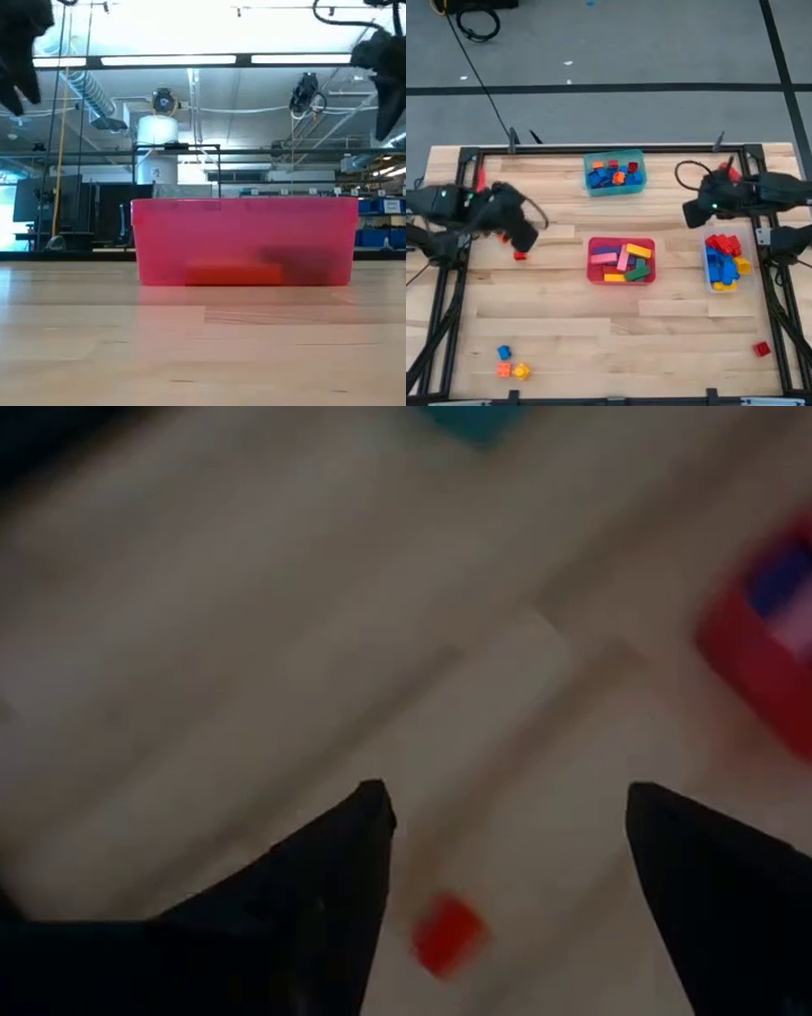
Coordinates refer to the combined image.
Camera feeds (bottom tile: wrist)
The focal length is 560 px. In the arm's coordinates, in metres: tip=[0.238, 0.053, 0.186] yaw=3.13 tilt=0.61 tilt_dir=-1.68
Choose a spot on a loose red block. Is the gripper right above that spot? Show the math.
Loose red block: pixel (449, 930)
Going straight down, the gripper lands at: (463, 839)
Gap right in the image ≈ -0.008 m
Gap up in the image ≈ -0.044 m
Image right, in the arm's axes = (cos(yaw), sin(yaw)) = (cos(3.13), sin(3.13)) = (-1.000, 0.012)
Image up, in the arm's axes = (-sin(yaw), cos(yaw)) = (-0.012, -1.000)
Move = gap right × image right + gap up × image up = -0.008 × (-1.000, 0.012) + (-0.044) × (-0.012, -1.000) = (0.009, 0.044) m
Target = tip + move = (0.238, 0.053) + (0.009, 0.044) = (0.247, 0.097) m
Distance to move = √(0.009² + 0.044²) = 0.045 m
Lined up (within 0.02 m)? 0.045 ≥ 0.02, so no
